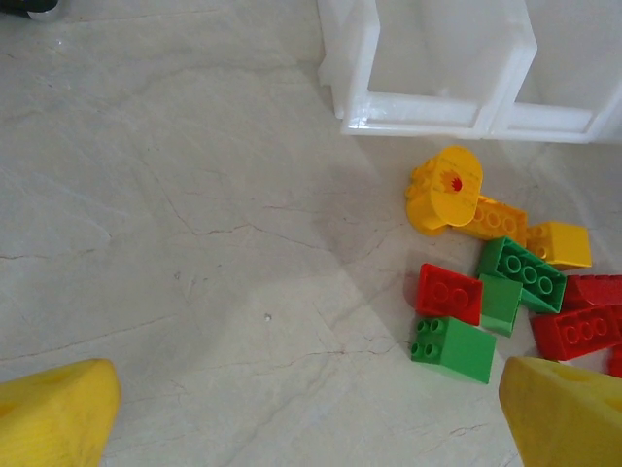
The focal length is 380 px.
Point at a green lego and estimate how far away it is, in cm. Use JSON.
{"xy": [448, 344], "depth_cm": 23.8}
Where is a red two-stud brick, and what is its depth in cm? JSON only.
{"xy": [445, 292], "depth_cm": 25.9}
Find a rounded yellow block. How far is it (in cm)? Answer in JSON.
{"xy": [443, 190], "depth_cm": 26.6}
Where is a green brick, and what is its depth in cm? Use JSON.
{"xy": [501, 292], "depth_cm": 26.8}
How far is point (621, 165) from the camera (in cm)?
38.3
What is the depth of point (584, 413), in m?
0.067
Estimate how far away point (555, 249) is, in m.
0.284
